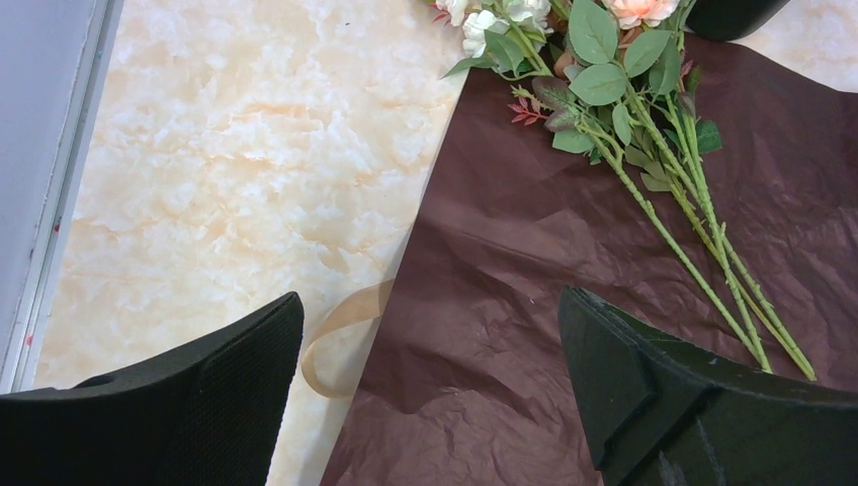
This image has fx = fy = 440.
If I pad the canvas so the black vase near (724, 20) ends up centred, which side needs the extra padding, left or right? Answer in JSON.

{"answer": "right"}

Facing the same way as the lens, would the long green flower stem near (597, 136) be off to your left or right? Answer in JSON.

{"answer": "right"}

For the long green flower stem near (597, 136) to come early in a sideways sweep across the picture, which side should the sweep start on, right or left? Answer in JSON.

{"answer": "right"}

